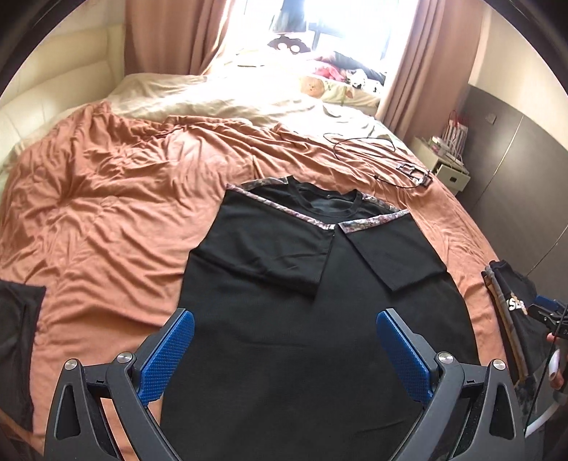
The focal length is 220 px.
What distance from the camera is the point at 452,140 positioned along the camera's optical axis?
127.3 cm

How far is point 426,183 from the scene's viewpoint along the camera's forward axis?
65.8 centimetres

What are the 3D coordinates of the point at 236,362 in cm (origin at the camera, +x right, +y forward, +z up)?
(-6.2, 24.6, -16.9)

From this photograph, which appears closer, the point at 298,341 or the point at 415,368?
the point at 415,368

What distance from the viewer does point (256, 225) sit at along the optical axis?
43.8 cm

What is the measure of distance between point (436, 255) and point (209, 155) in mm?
661

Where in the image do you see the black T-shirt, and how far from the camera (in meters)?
(318, 302), 0.336 meters

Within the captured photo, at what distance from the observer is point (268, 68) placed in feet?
4.062

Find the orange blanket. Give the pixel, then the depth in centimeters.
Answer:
(111, 218), 39.8 centimeters

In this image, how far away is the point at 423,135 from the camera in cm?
141.0

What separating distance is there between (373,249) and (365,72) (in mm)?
1654

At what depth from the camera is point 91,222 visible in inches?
14.88

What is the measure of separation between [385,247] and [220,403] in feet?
1.418

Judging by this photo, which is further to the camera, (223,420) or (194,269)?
(194,269)

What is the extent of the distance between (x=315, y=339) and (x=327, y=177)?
0.430 meters

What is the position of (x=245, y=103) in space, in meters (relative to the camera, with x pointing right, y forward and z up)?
(-0.158, 0.805, 0.529)

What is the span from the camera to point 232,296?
0.319 meters

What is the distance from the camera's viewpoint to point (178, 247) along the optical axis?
1.240ft

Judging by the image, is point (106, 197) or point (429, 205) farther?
point (429, 205)
